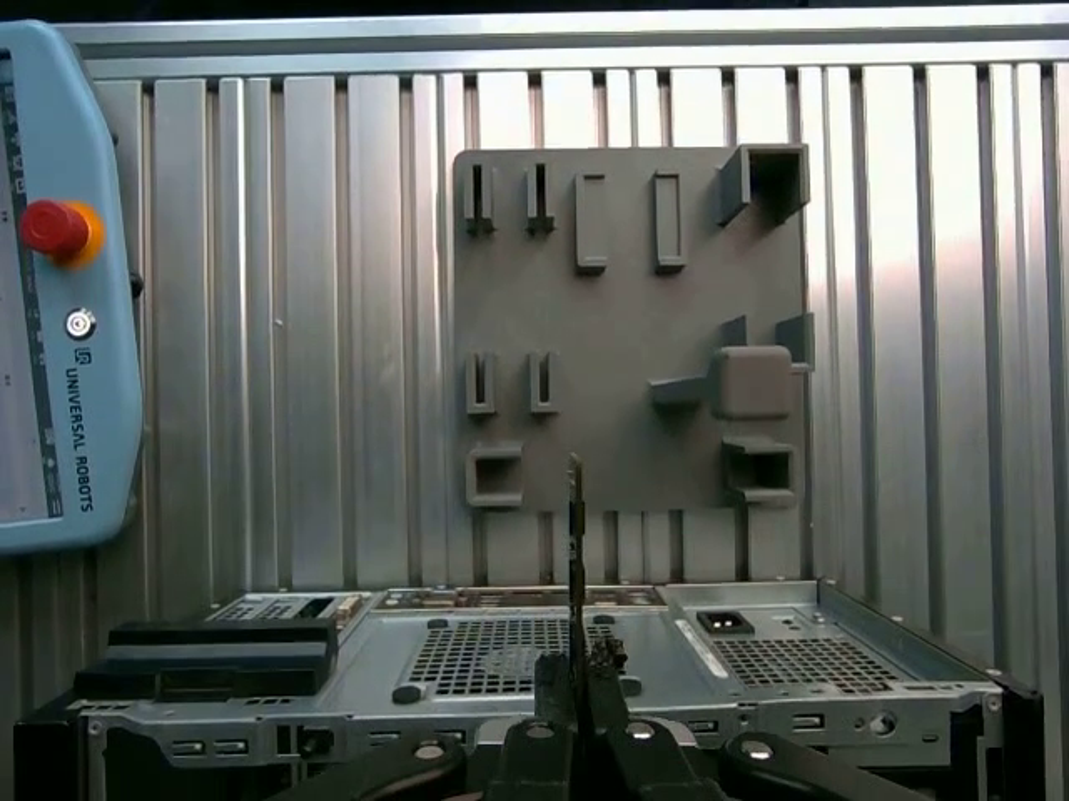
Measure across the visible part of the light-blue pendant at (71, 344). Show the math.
Actual size ~ 27.7 cm
Edge pixels: (71, 45), (71, 546)
Apparent size = 546 - 45 = 501 px
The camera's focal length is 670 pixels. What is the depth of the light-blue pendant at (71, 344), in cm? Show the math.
Depth = focal length * actual size / apparent size = 670 * 27.7 / 501 = 37.0 cm
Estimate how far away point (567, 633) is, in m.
0.31
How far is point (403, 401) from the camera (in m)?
0.40
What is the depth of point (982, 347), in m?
0.40
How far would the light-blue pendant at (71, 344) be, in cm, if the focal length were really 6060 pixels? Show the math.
Depth = focal length * actual size / apparent size = 6060 * 27.7 / 501 = 335.1 cm
